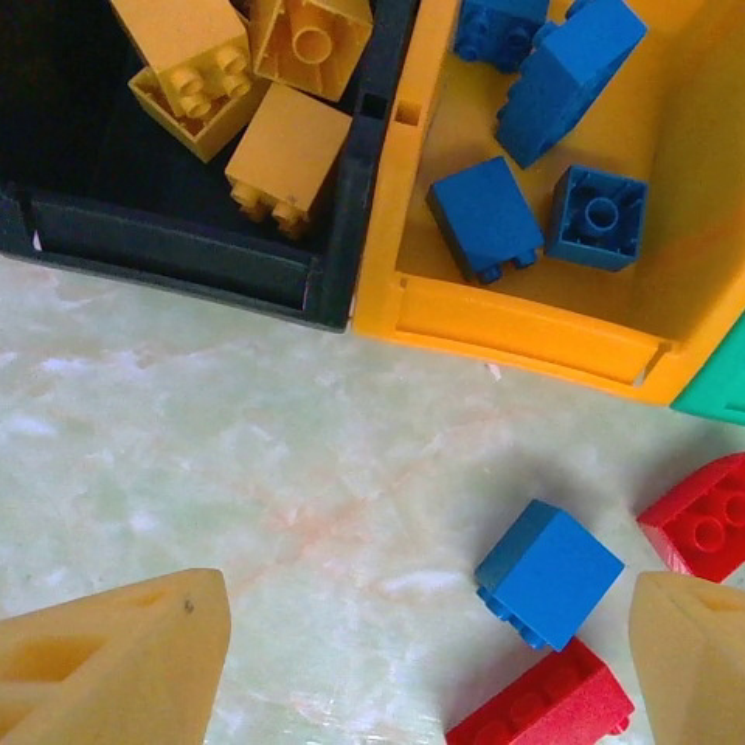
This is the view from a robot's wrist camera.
If the camera had to dodge the black bin at (160, 250), which way should it dodge, right or left?
right
Measuring the gap starting at the gripper and ending at the loose blue lego at (550, 573), which direction would the ruler point, from the camera's view, right or left?
right
